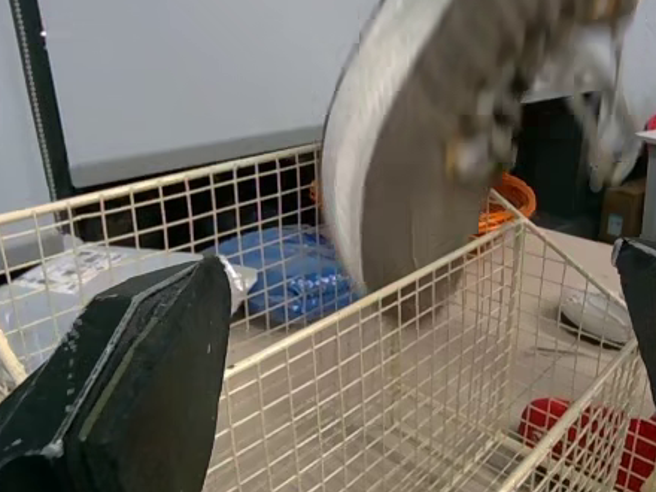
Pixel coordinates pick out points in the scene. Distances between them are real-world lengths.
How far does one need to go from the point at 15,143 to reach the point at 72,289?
9.75 inches

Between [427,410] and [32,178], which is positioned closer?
[427,410]

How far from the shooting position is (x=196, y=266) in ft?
0.287

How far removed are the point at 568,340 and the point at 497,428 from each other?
0.469 ft

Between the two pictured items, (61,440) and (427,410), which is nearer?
(61,440)

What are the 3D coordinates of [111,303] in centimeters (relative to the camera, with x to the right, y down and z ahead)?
(-2.7, 0.7, 7.4)

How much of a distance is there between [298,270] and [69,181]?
12.33 inches

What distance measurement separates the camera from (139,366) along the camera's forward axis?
0.065 metres

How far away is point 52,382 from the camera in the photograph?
0.062 m

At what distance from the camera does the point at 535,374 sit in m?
0.466

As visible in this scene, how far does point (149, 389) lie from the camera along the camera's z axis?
6.5 centimetres

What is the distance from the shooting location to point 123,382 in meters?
0.063

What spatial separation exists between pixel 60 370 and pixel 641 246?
0.281 feet

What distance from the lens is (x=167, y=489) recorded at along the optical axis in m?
0.070

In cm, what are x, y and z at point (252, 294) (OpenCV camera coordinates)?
(-6.8, 4.4, 54.3)

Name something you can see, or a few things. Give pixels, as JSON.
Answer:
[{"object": "shoe", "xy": [480, 70]}]

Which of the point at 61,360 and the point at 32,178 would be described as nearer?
the point at 61,360

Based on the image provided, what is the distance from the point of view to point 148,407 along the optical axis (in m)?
0.064
